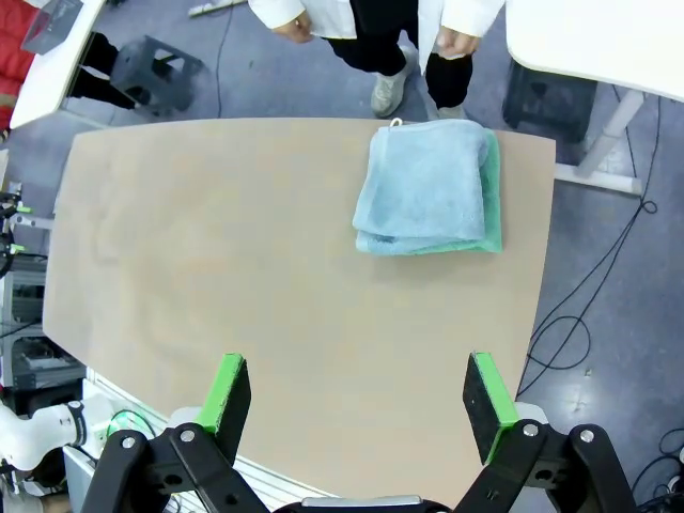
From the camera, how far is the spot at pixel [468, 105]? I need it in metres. The spot at pixel [468, 105] sits 1.400 m from the camera.
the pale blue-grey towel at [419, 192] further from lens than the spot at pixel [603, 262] No
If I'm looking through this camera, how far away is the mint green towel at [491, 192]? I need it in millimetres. The estimated depth of the mint green towel at [491, 192] from the camera is 478 mm.
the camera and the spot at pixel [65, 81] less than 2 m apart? Yes
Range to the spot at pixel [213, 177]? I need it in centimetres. The camera is separated from the spot at pixel [213, 177] by 68.1 cm.
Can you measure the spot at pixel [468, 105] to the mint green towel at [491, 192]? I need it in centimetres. The spot at pixel [468, 105] and the mint green towel at [491, 192] are 111.4 cm apart.
